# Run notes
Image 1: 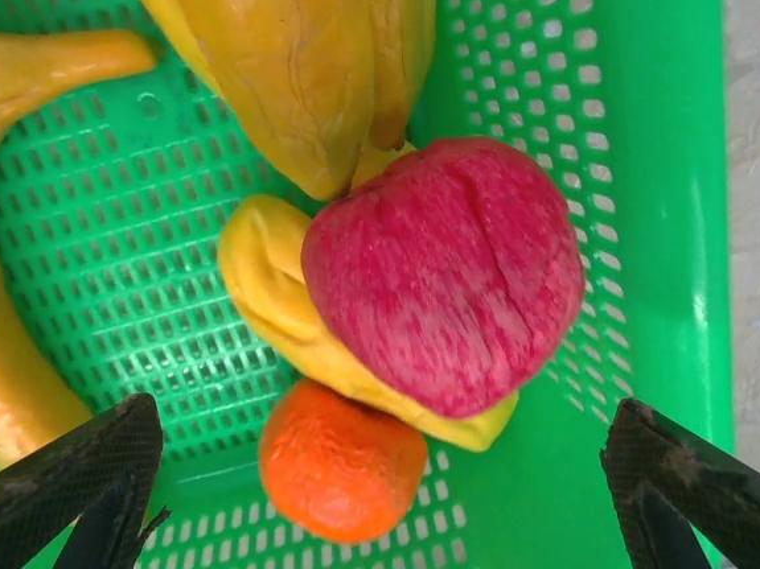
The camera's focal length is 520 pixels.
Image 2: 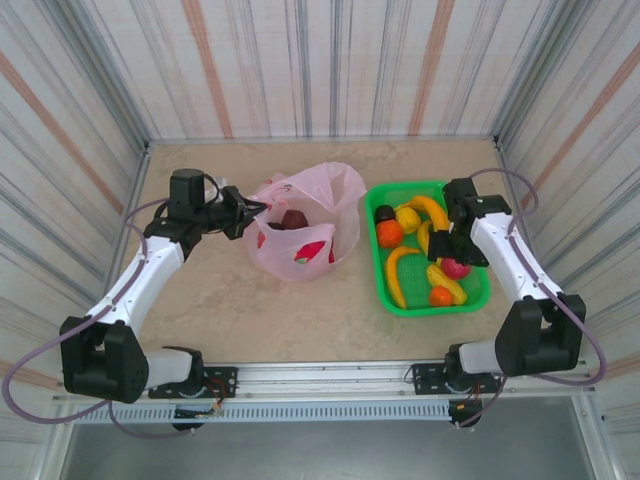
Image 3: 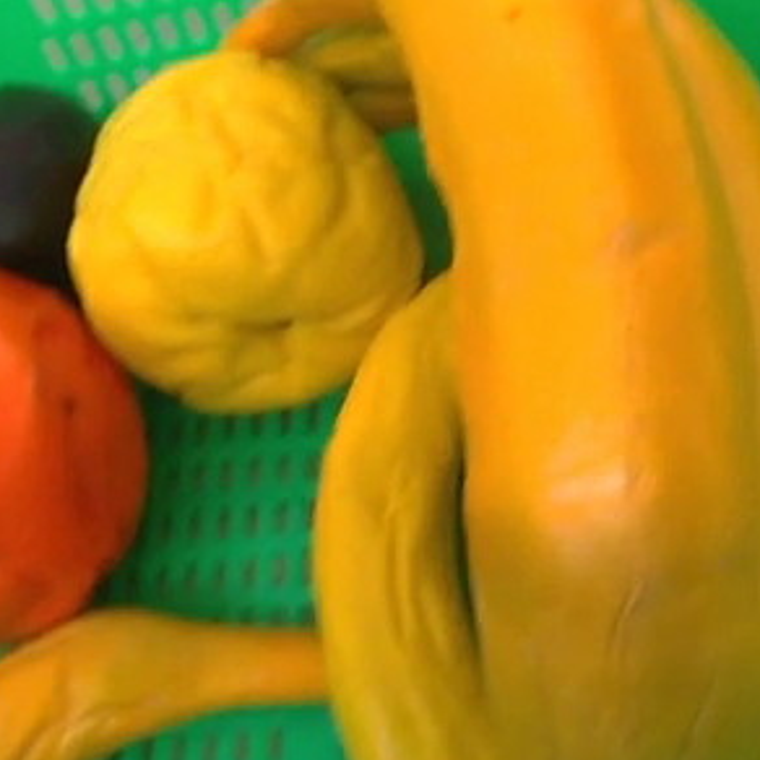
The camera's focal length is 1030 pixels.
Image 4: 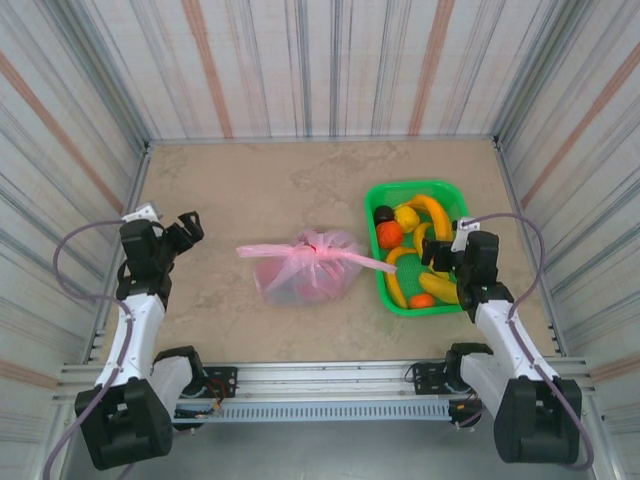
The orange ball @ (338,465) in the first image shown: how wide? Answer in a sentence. Side to side, the width of the orange ball @ (338,465) in the first image shown is about 54 millimetres.
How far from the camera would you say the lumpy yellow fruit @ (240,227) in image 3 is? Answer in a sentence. The camera sees the lumpy yellow fruit @ (240,227) in image 3 at a depth of 184 millimetres.
